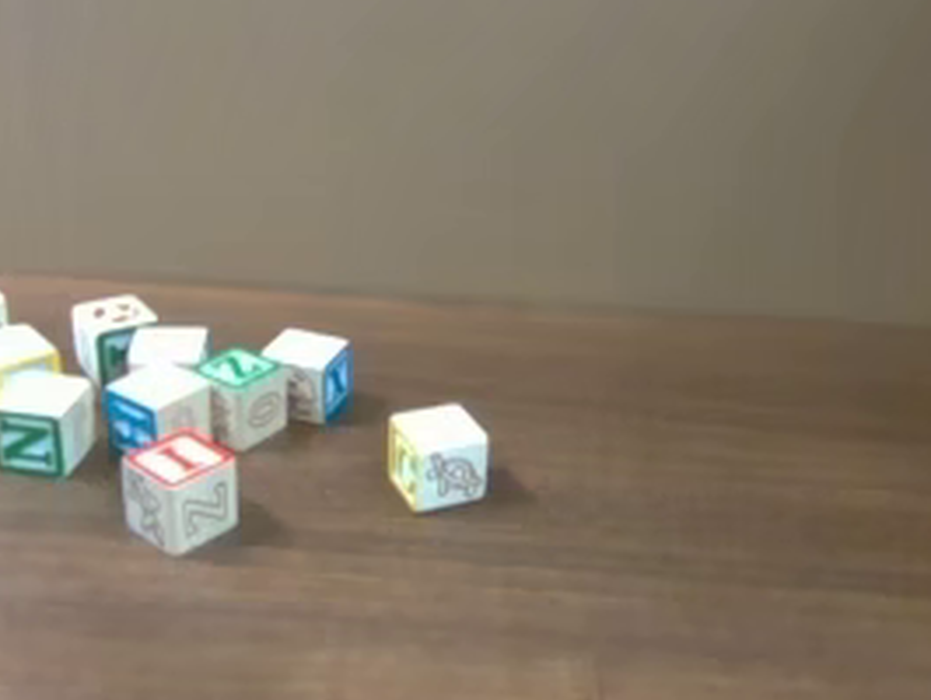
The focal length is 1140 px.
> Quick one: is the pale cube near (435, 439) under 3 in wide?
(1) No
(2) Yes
2
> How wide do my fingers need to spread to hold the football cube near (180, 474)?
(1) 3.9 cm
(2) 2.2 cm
1
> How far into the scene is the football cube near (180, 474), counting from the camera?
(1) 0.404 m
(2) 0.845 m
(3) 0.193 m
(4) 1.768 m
1
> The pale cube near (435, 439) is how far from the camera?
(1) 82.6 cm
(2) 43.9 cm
2
